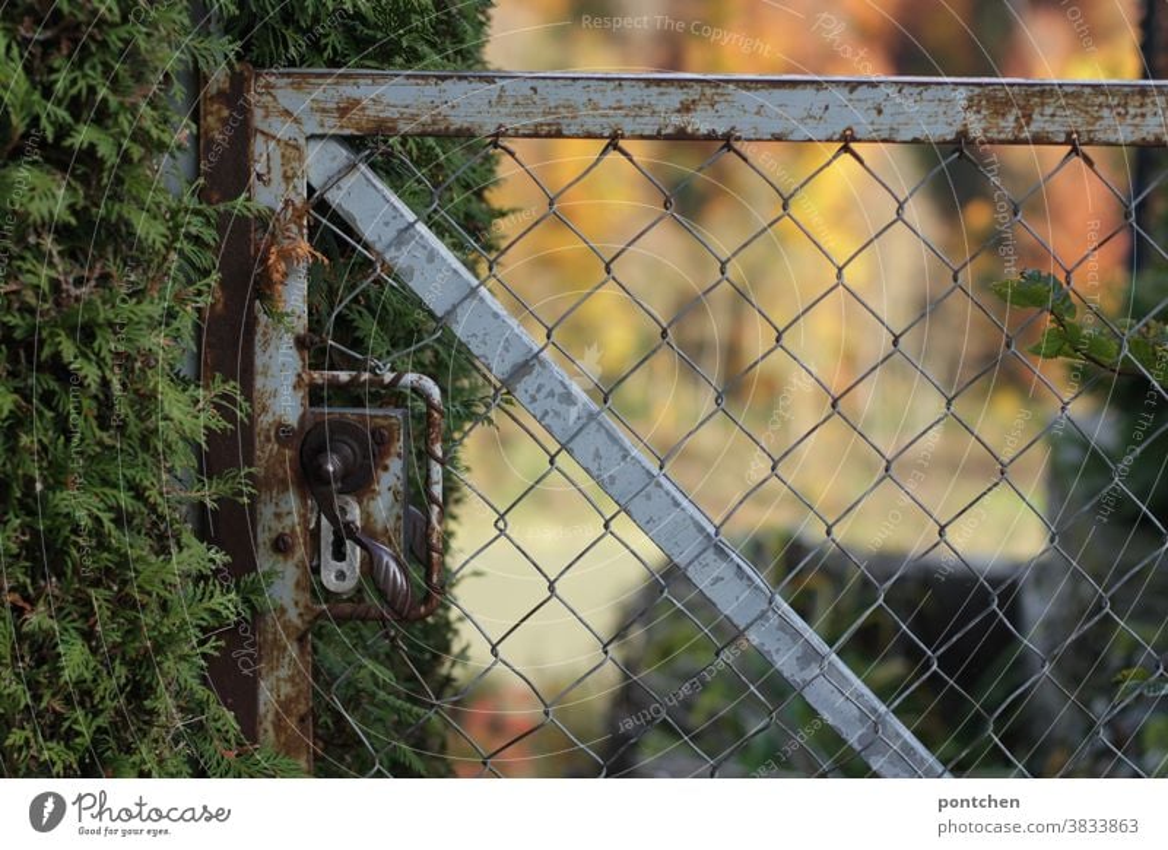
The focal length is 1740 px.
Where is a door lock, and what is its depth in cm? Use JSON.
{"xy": [373, 498], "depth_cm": 108.8}
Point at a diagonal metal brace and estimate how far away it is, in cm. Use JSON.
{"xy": [615, 463], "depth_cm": 108.6}
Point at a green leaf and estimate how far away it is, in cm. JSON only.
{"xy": [1035, 292], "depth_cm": 111.3}
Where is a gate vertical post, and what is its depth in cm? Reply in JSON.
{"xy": [276, 411], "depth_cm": 108.7}
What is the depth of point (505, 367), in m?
1.080
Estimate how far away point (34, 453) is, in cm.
97.8
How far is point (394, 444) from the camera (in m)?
1.087
